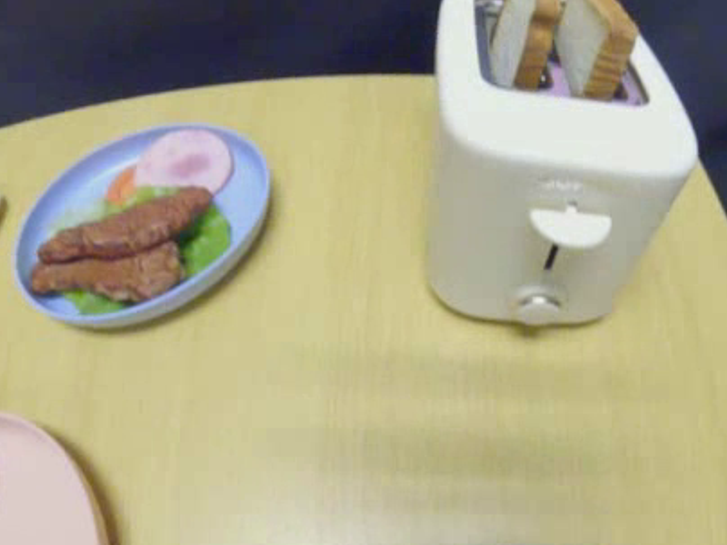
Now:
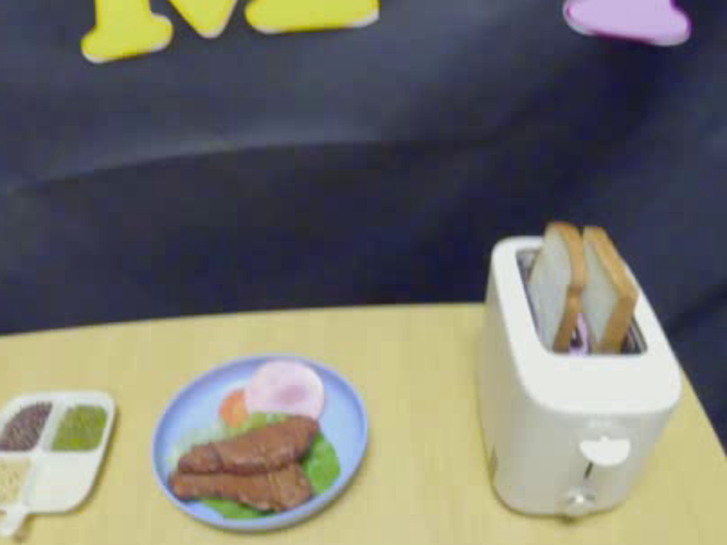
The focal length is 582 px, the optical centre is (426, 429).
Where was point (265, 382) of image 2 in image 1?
[162, 154]
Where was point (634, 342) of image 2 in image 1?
[629, 93]
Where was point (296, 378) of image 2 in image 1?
[198, 148]
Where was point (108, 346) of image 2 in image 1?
[18, 146]
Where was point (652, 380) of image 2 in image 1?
[649, 136]
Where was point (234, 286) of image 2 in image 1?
[171, 73]
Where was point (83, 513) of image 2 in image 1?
out of view
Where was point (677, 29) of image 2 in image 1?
out of view
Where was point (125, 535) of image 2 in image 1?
out of view
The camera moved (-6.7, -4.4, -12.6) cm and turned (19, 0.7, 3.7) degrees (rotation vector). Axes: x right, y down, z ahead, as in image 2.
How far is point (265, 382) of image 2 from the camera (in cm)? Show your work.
Match in image 1: (162, 154)
Lens distortion: too large to triangulate
Estimated depth ≈ 56.0 cm
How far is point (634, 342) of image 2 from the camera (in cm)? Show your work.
Match in image 1: (629, 93)
Lens distortion: too large to triangulate
Estimated depth ≈ 42.9 cm
